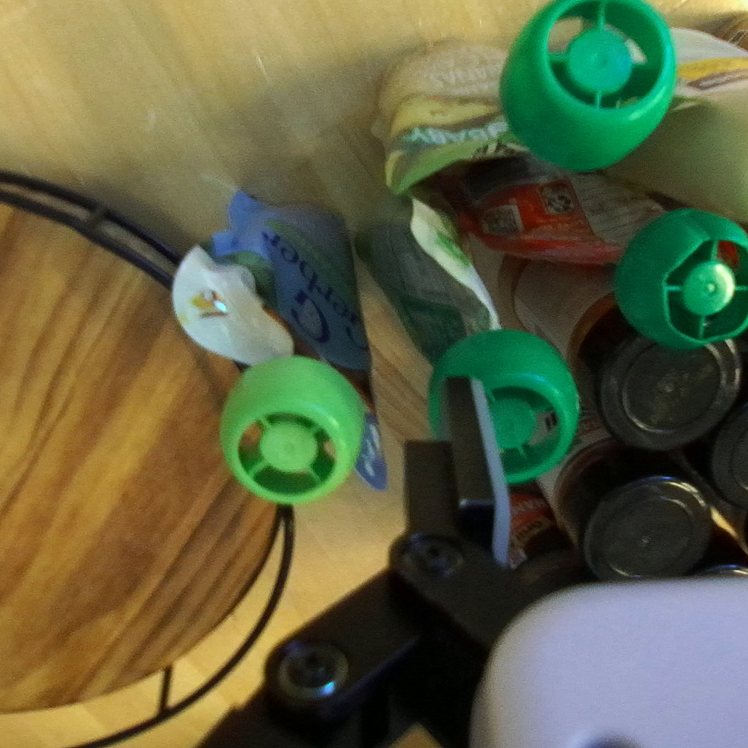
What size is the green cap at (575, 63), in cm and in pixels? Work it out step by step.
Actual size: about 3.0 cm
Endpoints: (531, 18), (647, 135)
Size in the image = sqrt((647 - 531)^2 + (135 - 18)^2) = 165 px
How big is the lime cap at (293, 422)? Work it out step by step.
Actual size: about 3.2 cm
Endpoints: (268, 499), (314, 360)
Size in the image = sqrt((314 - 268)^2 + (499 - 360)^2) = 146 px
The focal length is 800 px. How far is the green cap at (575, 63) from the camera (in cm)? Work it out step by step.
Depth = focal length * actual size / size in the image = 800 * 3.0 / 165 = 14.5 cm
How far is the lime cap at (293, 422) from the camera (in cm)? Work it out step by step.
Depth = focal length * actual size / size in the image = 800 * 3.2 / 146 = 17.5 cm
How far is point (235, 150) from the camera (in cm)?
29.3
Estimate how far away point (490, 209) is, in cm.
24.0
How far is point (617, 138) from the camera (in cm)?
14.8
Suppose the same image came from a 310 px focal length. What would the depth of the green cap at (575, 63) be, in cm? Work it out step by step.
Depth = focal length * actual size / size in the image = 310 * 3.0 / 165 = 5.6 cm
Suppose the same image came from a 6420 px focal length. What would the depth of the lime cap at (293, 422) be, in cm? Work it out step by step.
Depth = focal length * actual size / size in the image = 6420 * 3.2 / 146 = 140.7 cm
